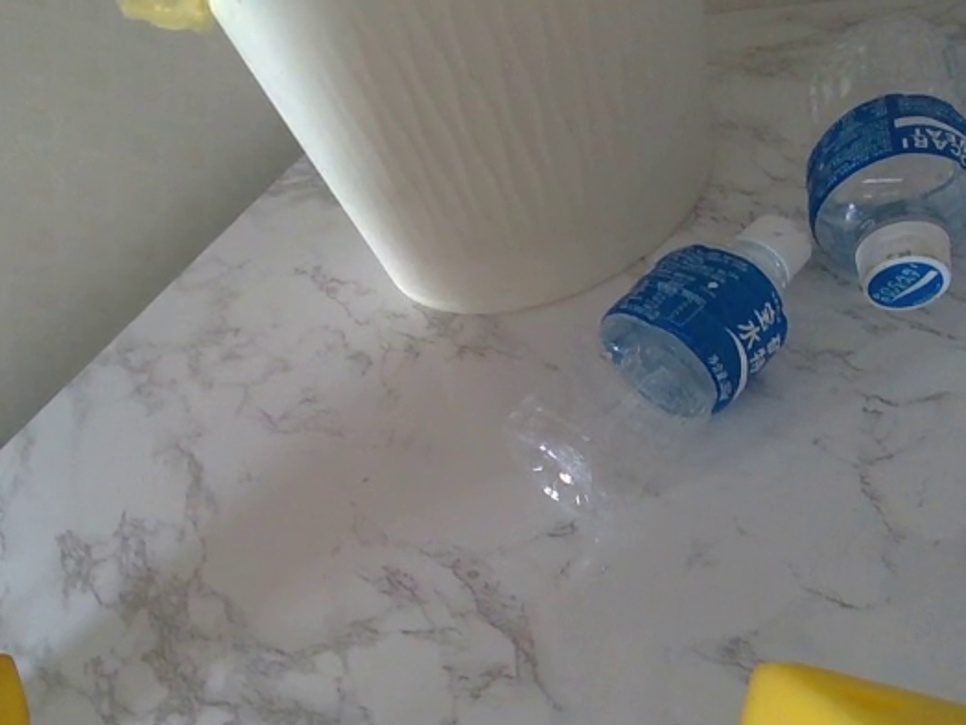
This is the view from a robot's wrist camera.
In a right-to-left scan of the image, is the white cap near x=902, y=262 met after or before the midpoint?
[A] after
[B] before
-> [B] before
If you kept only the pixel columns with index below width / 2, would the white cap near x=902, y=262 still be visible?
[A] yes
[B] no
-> [B] no
